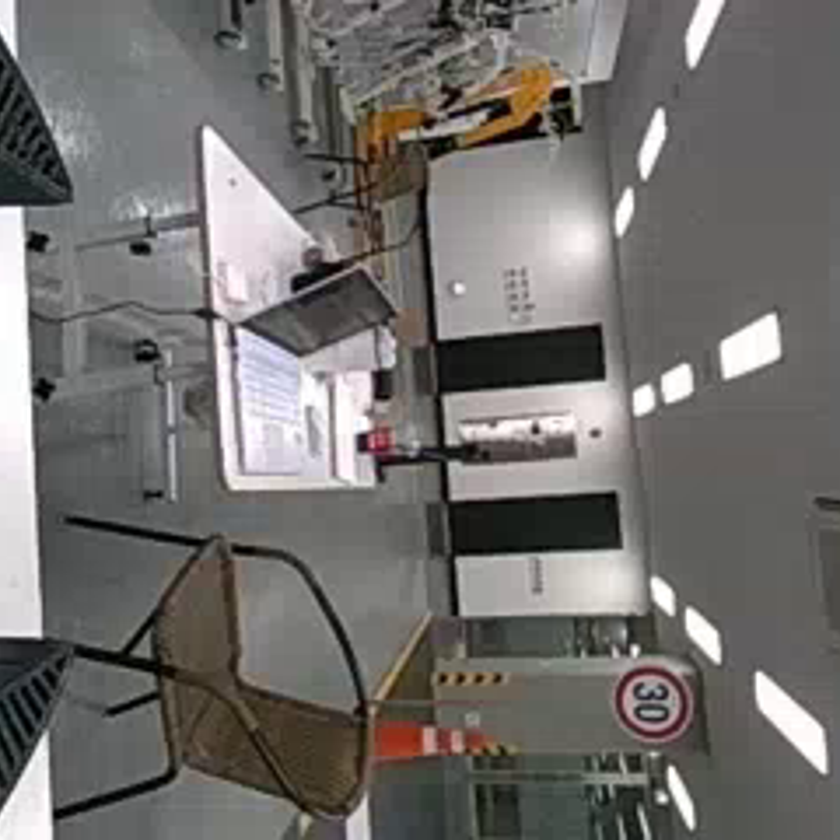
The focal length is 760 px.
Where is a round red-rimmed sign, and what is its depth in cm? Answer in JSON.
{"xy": [652, 691], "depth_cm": 443.2}
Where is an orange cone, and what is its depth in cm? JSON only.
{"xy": [407, 743], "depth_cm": 454.8}
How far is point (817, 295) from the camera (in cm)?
398.0
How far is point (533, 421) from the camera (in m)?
8.842
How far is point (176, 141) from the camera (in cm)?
278.3
